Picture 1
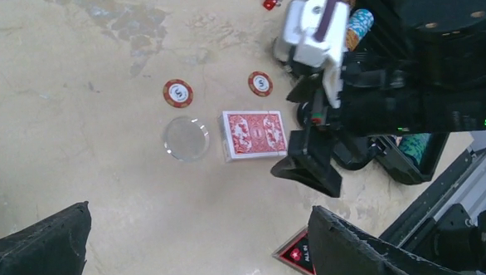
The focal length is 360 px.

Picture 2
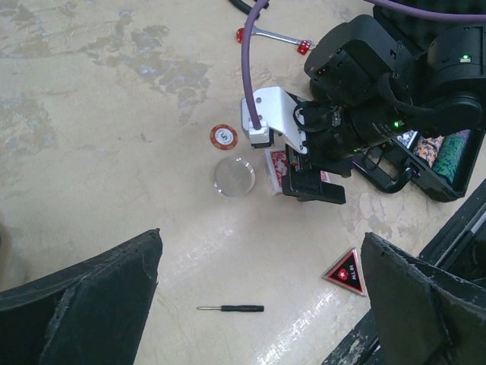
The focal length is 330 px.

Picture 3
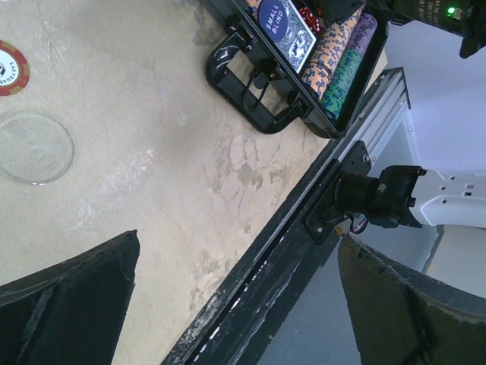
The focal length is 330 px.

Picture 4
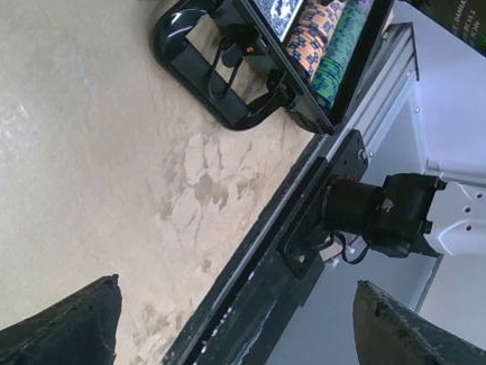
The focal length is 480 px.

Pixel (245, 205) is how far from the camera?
48.2 cm
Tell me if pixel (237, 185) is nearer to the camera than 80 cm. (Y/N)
Y
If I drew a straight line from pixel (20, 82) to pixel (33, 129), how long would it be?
2.9 cm
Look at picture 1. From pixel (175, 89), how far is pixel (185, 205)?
15.0 cm
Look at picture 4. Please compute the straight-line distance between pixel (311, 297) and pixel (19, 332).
54.8 cm
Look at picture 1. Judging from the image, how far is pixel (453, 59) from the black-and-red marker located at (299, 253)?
30.7 cm
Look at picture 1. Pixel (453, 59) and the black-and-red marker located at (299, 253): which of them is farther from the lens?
The black-and-red marker located at (299, 253)
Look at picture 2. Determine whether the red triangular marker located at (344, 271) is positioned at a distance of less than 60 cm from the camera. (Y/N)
Y
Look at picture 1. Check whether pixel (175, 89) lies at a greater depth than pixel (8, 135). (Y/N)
Y
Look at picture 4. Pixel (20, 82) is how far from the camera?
29.0 cm
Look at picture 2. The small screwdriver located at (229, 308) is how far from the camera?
39.1 cm
